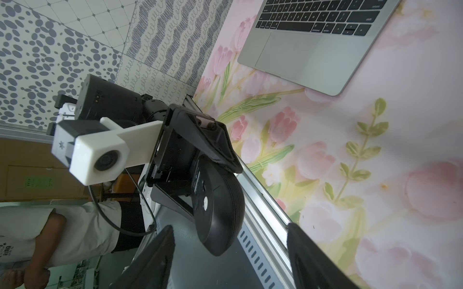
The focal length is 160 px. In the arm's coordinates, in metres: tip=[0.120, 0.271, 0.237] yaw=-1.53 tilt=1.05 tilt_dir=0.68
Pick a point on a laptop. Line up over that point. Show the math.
Laptop: at (309, 41)
Where the gripper would land: (338, 212)
Gap right in the picture ≈ 0.005 m, after correcting for the viewing angle (in raw pixels, the point is left of the landing spot)
Gap up in the picture ≈ 0.294 m
Picture right, in the arm's axes = (cos(yaw), sin(yaw)) = (cos(-1.53), sin(-1.53)) = (0.041, -0.999)
Picture up, in the arm's axes = (-sin(yaw), cos(yaw)) = (0.999, 0.041)
Move = gap right × picture right + gap up × picture up = 0.005 × (0.041, -0.999) + 0.294 × (0.999, 0.041) = (0.294, 0.007) m
Target = tip + move = (0.120, 0.271) + (0.294, 0.007) = (0.414, 0.278) m
Distance to move = √(0.294² + 0.007²) = 0.294 m
Already lined up (within 0.02 m)? 0.294 ≥ 0.02, so no
